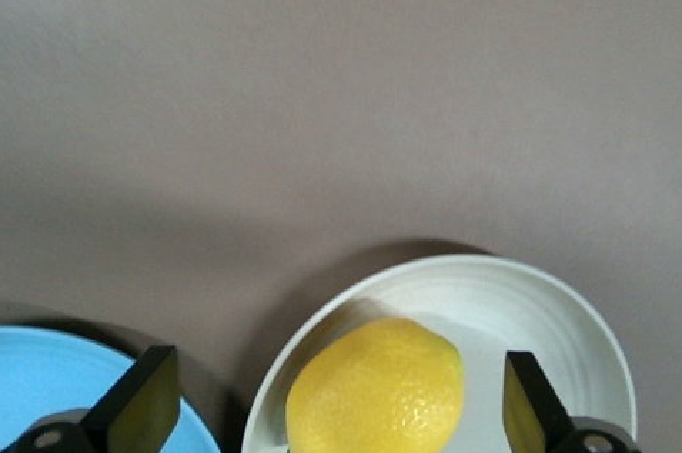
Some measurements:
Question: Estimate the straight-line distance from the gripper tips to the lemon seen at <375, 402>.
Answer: around 5.8 centimeters

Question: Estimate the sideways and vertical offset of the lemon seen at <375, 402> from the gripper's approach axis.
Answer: 1.0 centimeters right and 3.3 centimeters down

